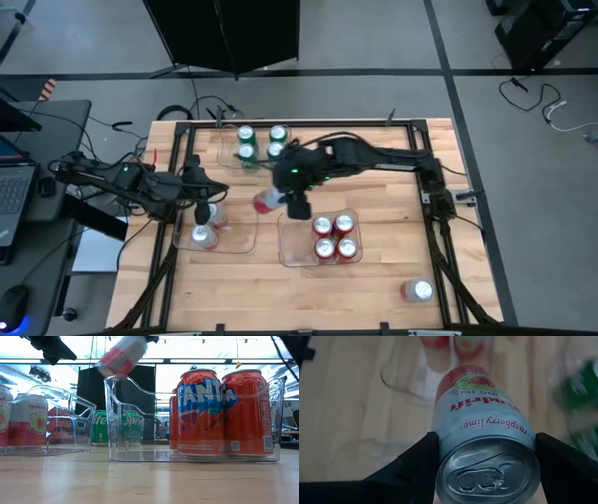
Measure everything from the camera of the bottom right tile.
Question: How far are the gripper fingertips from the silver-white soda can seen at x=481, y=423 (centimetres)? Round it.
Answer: roughly 2 centimetres

